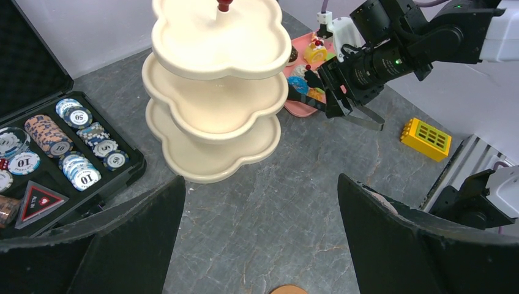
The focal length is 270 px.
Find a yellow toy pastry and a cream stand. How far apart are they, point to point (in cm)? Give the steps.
Yellow toy pastry: pixel (316, 52), depth ≈ 69.4 cm
Cream stand: pixel (229, 136), depth ≈ 39.9 cm
Offset in the image plane ≈ 30.0 cm
Depth offset = 69.4 - 39.9 = 29.5 cm
Straight-line distance = √(offset in the image plane² + depth offset²) = √(30.0² + 29.5²) = 42.1 cm
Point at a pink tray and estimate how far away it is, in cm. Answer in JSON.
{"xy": [300, 109], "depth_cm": 62.2}
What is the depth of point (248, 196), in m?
0.497
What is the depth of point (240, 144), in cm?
54.7
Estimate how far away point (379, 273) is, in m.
0.096
